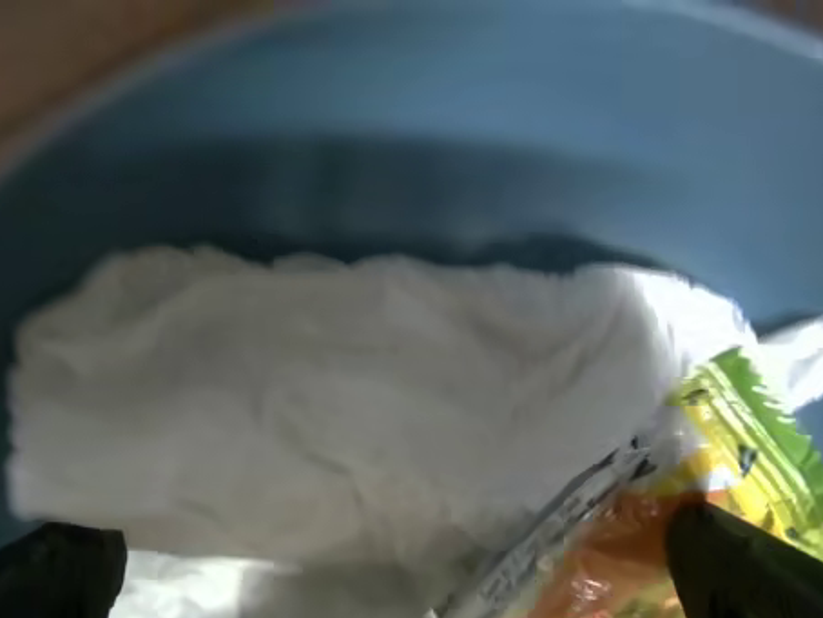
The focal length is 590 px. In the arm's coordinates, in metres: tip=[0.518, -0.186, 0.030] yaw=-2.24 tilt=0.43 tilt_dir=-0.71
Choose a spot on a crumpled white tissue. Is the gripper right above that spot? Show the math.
Crumpled white tissue: pixel (336, 399)
Going straight down, the gripper lands at: (388, 521)
Gap right in the image ≈ -0.009 m
Gap up in the image ≈ 0.021 m
Image right, in the arm's axes = (cos(yaw), sin(yaw)) = (cos(-2.24), sin(-2.24)) = (-0.620, -0.784)
Image up, in the arm's axes = (-sin(yaw), cos(yaw)) = (0.784, -0.620)
Move = gap right × image right + gap up × image up = -0.009 × (-0.620, -0.784) + 0.021 × (0.784, -0.620) = (0.022, -0.006) m
Target = tip + move = (0.518, -0.186) + (0.022, -0.006) = (0.540, -0.192) m
Distance to move = √(0.022² + (-0.006)²) = 0.023 m
Lined up (within 0.02 m)? 0.023 ≥ 0.02, so no
